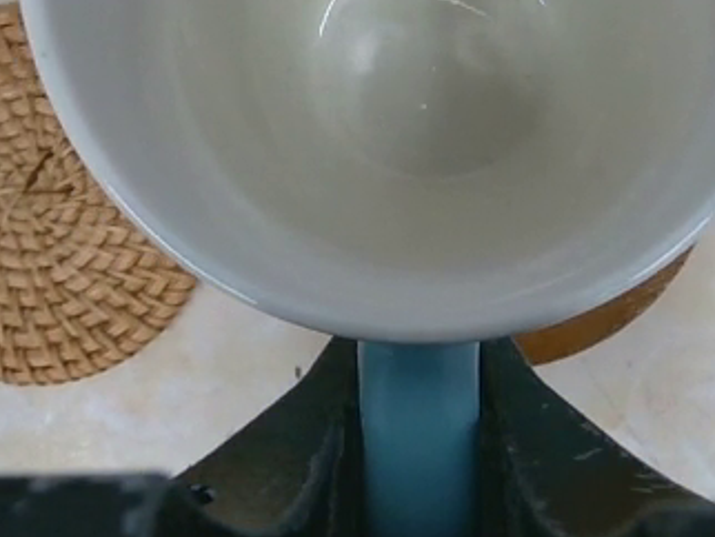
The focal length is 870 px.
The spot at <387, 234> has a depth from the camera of 5 inches.
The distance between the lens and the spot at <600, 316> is 8 inches.
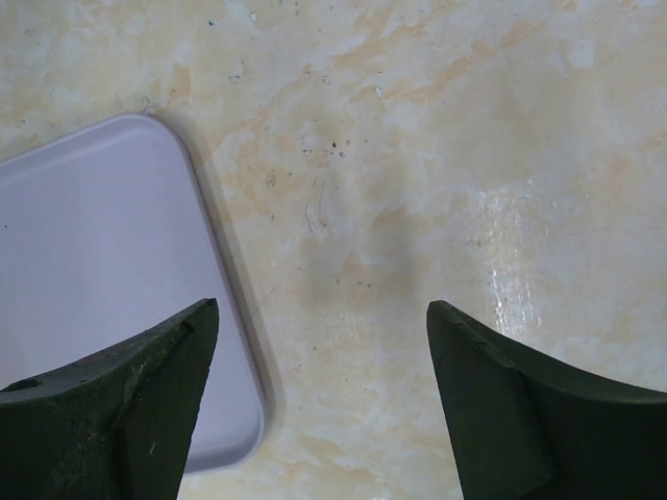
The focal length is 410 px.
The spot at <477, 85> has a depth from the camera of 8 inches.
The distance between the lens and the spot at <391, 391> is 9 inches.
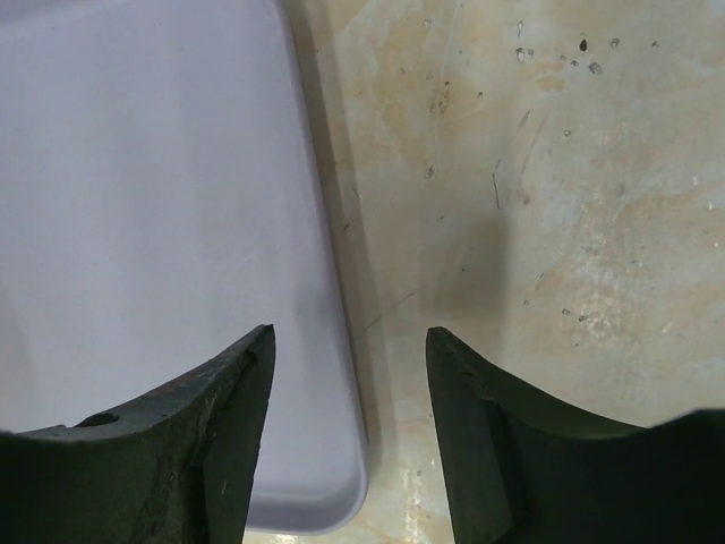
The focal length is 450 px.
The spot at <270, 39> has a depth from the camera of 6 inches.
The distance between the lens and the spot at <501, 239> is 6 inches.
